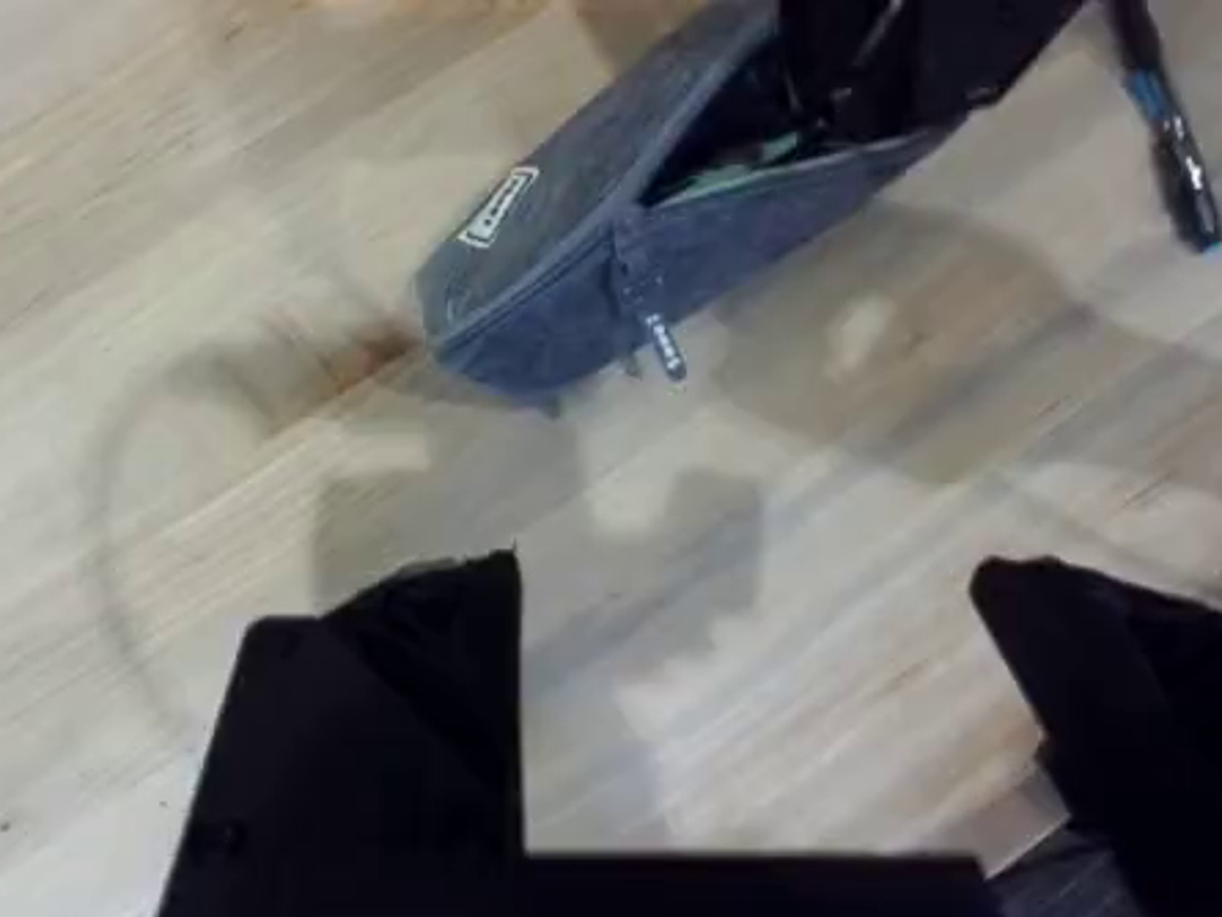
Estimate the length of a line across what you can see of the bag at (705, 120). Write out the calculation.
Real span ≈ 8.9 cm
Opposite edges: (649, 56), (809, 237)
Span in pixels = √((809 - 649)² + (237 - 56)²) = 242 px
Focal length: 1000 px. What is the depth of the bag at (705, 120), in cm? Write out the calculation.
Distance from the camera = focal length × real span / span in pixels = 1000 × 8.9 / 242 = 36.8 cm
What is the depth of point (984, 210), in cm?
46.2
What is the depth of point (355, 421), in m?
0.424
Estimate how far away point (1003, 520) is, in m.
0.472
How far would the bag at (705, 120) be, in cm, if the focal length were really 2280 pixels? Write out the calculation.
Distance from the camera = focal length × real span / span in pixels = 2280 × 8.9 / 242 = 83.9 cm
